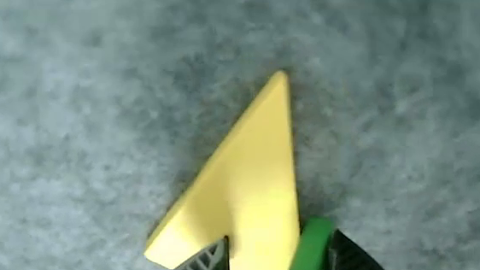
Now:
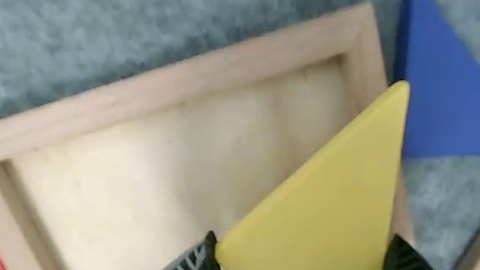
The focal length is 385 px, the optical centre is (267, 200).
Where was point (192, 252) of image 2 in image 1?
on the gripper
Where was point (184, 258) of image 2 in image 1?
on the gripper
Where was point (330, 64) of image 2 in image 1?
out of view
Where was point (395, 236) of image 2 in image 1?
on the gripper
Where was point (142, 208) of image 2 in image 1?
out of view
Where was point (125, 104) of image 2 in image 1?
out of view
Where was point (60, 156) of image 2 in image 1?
out of view
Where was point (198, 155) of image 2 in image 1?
out of view
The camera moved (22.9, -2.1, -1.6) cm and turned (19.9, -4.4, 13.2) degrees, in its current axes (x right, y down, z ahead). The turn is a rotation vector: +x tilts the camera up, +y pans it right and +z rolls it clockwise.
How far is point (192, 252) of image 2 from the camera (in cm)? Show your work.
Same point in image 1: it moves with the camera, so can't triangulate
Depth ≈ 10.9 cm
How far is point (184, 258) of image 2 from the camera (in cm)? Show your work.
Same point in image 1: it moves with the camera, so can't triangulate
Depth ≈ 10.7 cm
